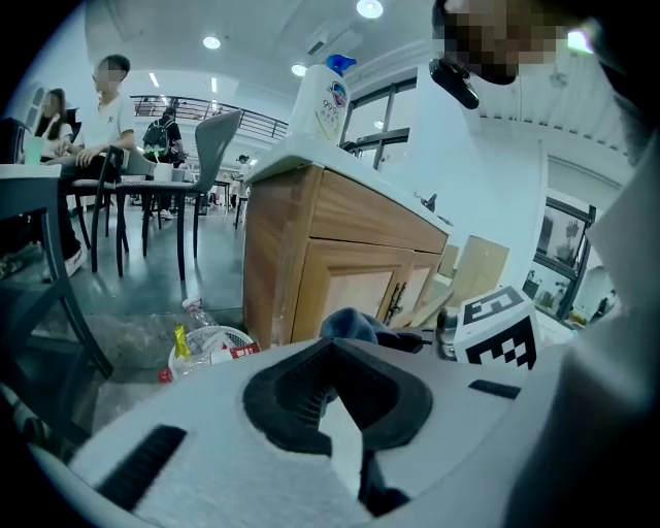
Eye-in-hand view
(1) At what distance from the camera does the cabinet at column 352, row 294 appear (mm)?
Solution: 262 mm
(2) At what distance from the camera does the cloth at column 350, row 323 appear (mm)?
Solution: 154 mm
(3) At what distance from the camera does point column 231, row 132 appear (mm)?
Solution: 537 mm
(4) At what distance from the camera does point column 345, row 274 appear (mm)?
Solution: 232 mm
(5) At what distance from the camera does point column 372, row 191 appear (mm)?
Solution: 191 mm
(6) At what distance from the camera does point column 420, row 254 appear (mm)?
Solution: 367 mm
